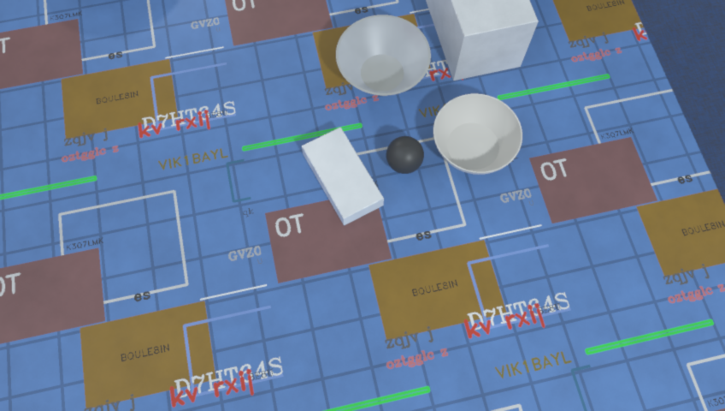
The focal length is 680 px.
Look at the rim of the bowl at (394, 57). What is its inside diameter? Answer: 10 centimeters
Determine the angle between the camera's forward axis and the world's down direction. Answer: 22°
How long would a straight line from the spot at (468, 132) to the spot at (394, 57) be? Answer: 12 centimeters
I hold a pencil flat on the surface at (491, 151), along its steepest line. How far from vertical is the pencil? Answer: 90°
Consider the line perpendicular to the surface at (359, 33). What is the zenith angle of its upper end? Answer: 57°
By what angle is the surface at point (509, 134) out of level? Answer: 59°
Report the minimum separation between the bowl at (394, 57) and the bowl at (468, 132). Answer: 4 centimeters
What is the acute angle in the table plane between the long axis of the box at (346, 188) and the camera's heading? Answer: 30°
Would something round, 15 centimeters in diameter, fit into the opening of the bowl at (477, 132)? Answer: Nope
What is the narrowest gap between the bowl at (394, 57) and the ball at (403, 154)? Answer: 4 centimeters
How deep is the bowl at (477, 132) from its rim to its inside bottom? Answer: 3 centimeters
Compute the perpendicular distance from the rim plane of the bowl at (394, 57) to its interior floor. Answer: 4 centimeters
